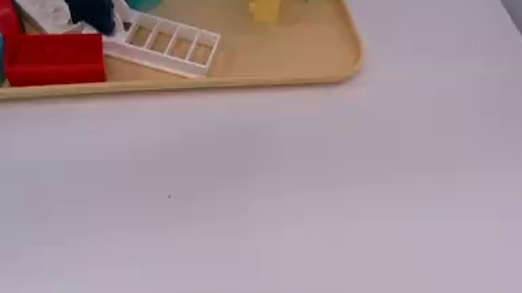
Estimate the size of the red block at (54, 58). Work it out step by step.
Actual size ≈ 6.2 cm
Endpoints: (6, 61), (102, 56)
Apparent size = √((102 − 6)² + (61 − 56)²) = 96 px
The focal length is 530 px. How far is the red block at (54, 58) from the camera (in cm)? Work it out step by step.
Distance from the camera = focal length × actual size ÷ apparent size = 530 × 6.2 ÷ 96 = 34.2 cm
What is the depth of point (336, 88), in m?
0.43
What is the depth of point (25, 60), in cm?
35.6
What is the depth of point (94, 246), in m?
0.33
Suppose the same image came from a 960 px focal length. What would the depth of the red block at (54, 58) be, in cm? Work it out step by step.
Distance from the camera = focal length × actual size ÷ apparent size = 960 × 6.2 ÷ 96 = 62.0 cm
